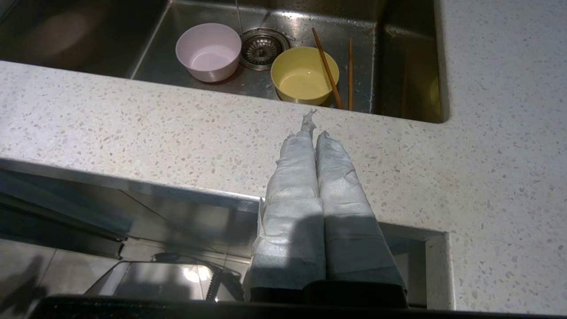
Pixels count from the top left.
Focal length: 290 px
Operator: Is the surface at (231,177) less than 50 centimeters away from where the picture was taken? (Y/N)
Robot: Y
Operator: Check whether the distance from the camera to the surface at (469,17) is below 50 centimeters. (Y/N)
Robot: Y
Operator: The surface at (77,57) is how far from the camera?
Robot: 44.9 centimeters
